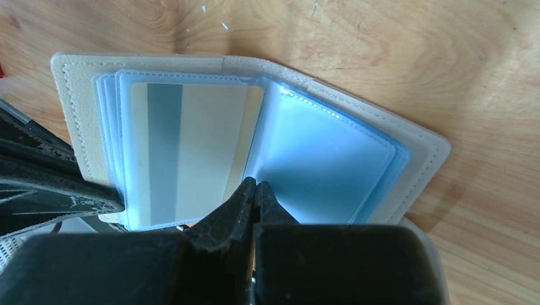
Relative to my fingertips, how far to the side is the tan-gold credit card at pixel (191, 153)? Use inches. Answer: Left: 1.2 inches.
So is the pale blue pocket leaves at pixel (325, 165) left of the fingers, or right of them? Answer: Right.
